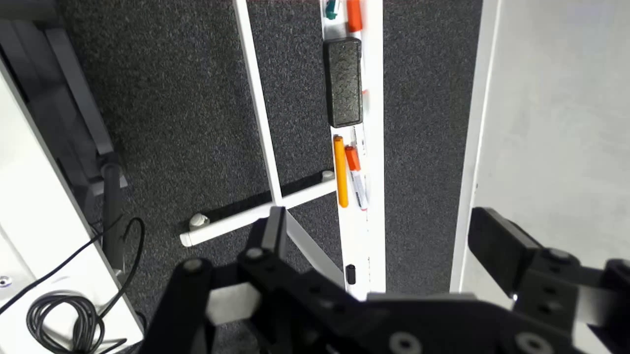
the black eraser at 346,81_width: 5.4 cm
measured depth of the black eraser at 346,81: 48.9 cm
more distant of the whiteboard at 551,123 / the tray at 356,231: the tray
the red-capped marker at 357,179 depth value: 60.7 cm
